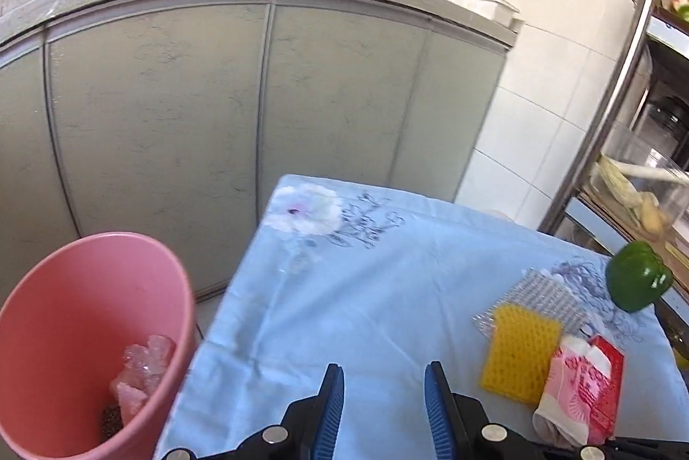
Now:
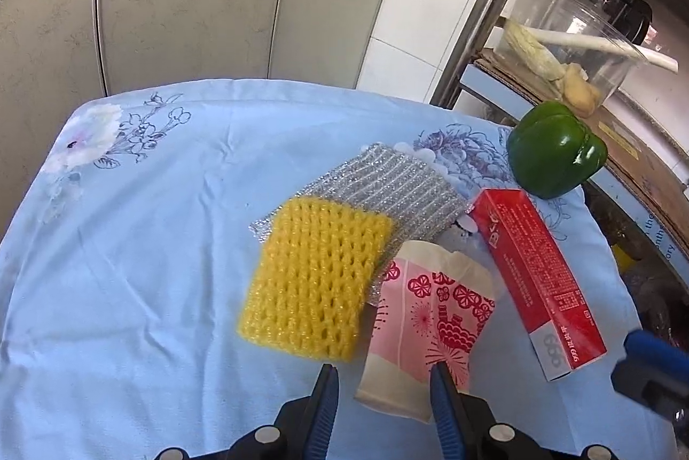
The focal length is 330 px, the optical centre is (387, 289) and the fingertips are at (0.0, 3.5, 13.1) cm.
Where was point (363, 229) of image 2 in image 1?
[549, 327]
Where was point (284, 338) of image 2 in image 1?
[512, 387]
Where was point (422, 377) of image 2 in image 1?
[571, 417]
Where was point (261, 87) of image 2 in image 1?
[450, 211]
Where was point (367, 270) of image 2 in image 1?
[552, 352]
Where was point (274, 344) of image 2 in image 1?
[507, 390]
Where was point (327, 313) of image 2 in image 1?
[533, 374]
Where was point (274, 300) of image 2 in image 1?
[506, 364]
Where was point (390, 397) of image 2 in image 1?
[564, 426]
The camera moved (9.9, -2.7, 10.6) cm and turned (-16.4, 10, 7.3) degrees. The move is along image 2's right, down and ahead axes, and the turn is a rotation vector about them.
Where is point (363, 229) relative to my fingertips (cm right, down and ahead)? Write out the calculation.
Same point in image 1: (549, 327)
Lens distortion: too large to triangulate
Estimated depth ~ 16.2 cm
Right of the camera = (x - centre x) * depth / focal length = (363 - 387) * 16.2 / 330 = -1.2 cm
Down from the camera = (y - centre y) * depth / focal length = (229 - 289) * 16.2 / 330 = -2.9 cm
From the fingertips = (right, down, depth) - fingertips = (-1.2, -2.9, 16.2) - (0.0, 3.5, 13.1) = (-1.2, -6.4, 3.1) cm
Between the fingers? no
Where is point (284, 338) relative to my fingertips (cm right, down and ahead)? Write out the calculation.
Same point in image 1: (512, 387)
Lens distortion: too large to triangulate
Estimated depth ~ 13.8 cm
Right of the camera ~ -4.5 cm
Down from the camera ~ 2.1 cm
From the fingertips = (right, down, depth) - fingertips = (-4.5, 2.1, 13.8) - (0.0, 3.5, 13.1) = (-4.5, -1.4, 0.7) cm
Between the fingers? maybe
